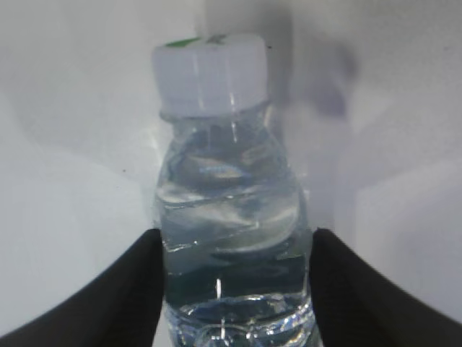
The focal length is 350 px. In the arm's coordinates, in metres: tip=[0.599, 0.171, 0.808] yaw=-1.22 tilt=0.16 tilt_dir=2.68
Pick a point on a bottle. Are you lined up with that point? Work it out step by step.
Bottle: pixel (234, 164)
Spot straight below the gripper: (238, 255)
Error right in the image ≈ -0.003 m
Error up in the image ≈ 0.026 m
Image right, in the arm's axes = (cos(yaw), sin(yaw)) = (cos(-1.22), sin(-1.22)) = (0.344, -0.939)
Image up, in the arm's axes = (-sin(yaw), cos(yaw)) = (0.939, 0.344)
Move = error right · image right + error up · image up = -0.003 · (0.344, -0.939) + 0.026 · (0.939, 0.344) = (0.023, 0.012) m
Target = tip + move = (0.599, 0.171) + (0.023, 0.012) = (0.622, 0.183) m
Length of the move = √(0.023² + 0.012²) = 0.026 m
Lined up (within 0.02 m)? 0.026 ≥ 0.02, so no
